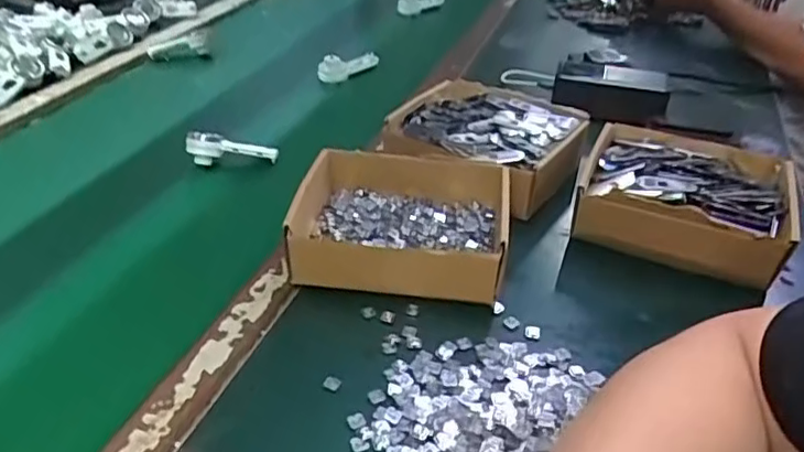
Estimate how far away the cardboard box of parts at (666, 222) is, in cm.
58.1
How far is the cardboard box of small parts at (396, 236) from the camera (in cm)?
53.1
